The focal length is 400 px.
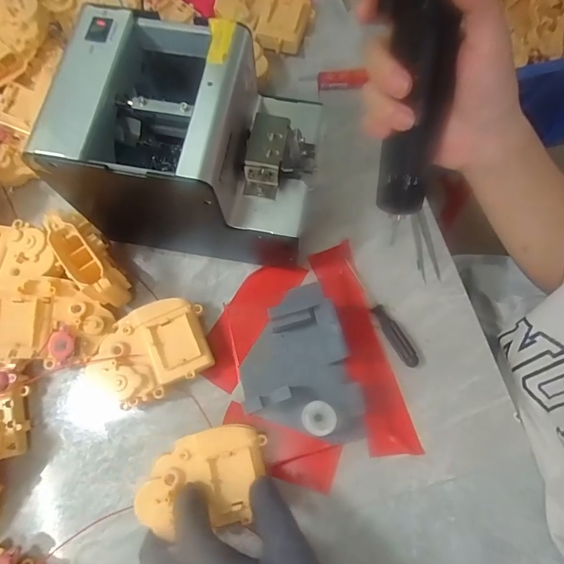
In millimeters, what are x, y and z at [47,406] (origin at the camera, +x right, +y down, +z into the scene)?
(-205, 110, 348)

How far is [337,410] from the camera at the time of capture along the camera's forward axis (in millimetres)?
337

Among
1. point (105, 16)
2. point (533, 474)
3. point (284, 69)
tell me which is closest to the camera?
point (105, 16)

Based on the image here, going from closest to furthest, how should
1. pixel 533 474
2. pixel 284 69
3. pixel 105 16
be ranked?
pixel 105 16, pixel 533 474, pixel 284 69

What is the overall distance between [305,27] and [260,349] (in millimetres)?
342

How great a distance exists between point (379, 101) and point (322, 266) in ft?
0.54

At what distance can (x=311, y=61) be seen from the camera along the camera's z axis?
434 mm

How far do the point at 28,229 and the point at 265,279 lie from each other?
217 millimetres

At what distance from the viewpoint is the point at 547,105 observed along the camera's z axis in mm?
575

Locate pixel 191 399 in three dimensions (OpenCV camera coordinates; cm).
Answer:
(-7.9, 10.3, 34.5)

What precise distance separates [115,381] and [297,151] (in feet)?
0.77

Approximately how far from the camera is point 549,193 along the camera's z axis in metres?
0.29

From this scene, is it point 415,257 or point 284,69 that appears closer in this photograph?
point 415,257

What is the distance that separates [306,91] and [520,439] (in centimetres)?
39.7

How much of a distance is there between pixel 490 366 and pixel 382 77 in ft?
0.84

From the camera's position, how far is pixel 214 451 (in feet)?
0.99

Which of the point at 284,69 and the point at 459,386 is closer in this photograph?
the point at 459,386

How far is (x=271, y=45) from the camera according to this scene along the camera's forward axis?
43.3 cm

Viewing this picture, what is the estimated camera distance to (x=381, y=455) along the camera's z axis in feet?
1.08

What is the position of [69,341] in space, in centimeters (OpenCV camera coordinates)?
(-17.4, 4.9, 32.5)

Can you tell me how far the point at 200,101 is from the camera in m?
0.26

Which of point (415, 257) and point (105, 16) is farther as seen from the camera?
point (415, 257)

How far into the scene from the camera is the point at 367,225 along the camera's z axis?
0.39 m
